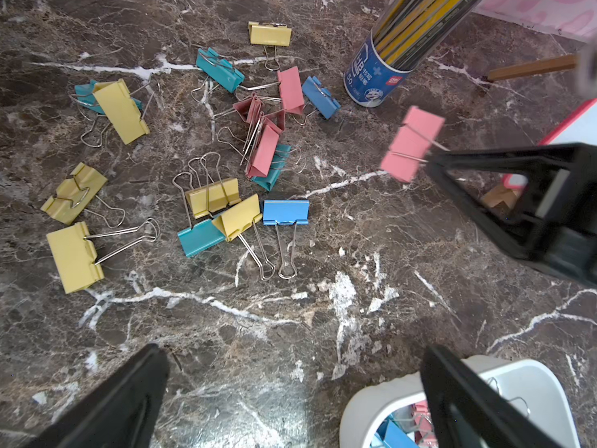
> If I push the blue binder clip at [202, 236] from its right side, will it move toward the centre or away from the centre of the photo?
Away from the centre
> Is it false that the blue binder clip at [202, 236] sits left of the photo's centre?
No
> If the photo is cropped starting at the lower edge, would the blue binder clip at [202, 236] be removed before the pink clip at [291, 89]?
Yes
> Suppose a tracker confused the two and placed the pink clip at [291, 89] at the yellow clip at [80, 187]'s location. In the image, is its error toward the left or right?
Left
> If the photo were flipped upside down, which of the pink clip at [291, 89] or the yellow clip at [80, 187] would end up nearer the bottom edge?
The pink clip
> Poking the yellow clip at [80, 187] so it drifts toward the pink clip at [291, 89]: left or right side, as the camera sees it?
Left
